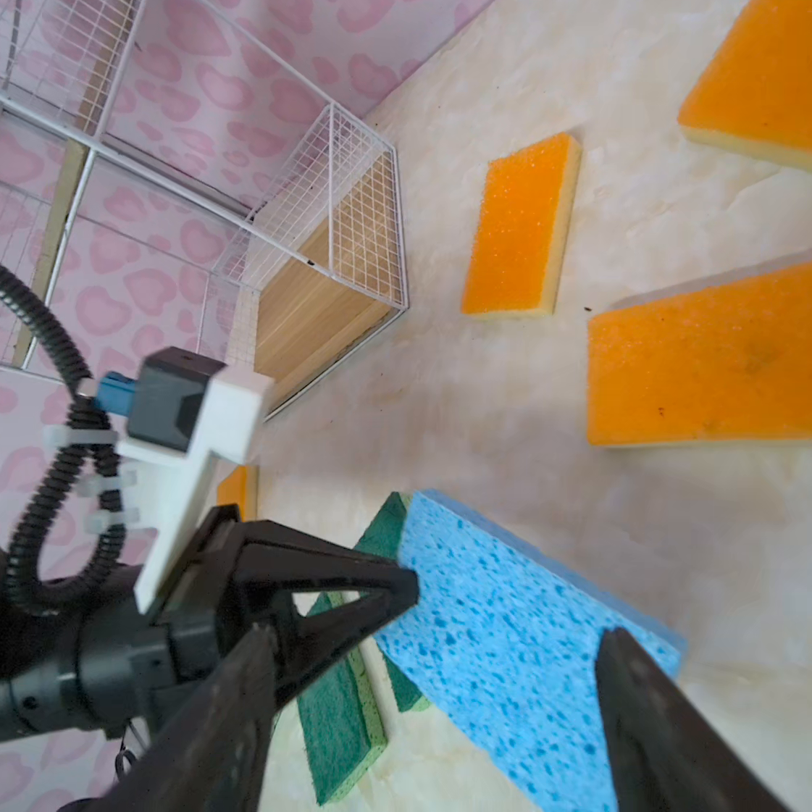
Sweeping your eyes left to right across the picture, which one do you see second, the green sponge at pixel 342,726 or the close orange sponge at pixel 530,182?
The close orange sponge

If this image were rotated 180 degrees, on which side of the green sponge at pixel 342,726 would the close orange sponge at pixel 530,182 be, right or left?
Left

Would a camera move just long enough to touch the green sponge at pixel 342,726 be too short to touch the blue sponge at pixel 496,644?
No

